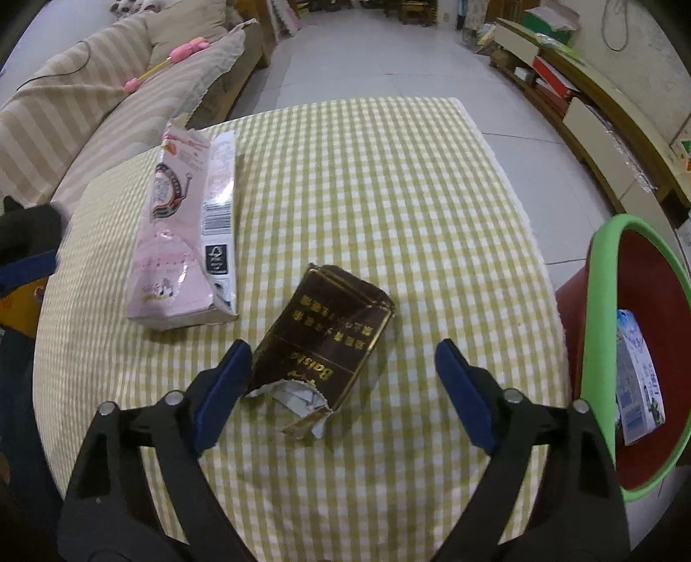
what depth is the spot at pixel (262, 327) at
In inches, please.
Depth: 6 in.
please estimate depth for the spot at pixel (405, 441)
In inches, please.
4 in, roughly.
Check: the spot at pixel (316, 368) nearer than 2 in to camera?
no
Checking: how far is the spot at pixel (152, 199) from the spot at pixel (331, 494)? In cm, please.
I'd say 20 cm.
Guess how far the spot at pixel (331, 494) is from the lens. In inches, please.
It's 4 in away.
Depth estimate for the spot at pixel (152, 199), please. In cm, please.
Looks like 13 cm.
